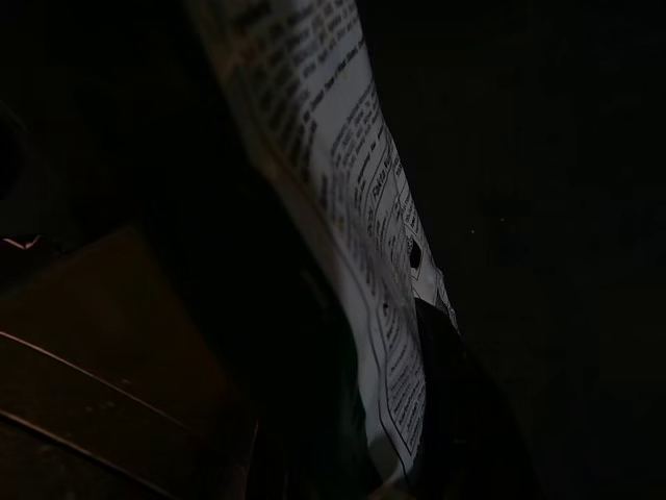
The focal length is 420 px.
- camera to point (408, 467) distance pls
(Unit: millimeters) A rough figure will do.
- 67 mm.
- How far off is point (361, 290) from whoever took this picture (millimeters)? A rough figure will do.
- 63 mm.
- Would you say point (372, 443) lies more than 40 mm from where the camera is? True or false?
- True.
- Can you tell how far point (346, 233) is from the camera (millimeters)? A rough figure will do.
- 62 mm.
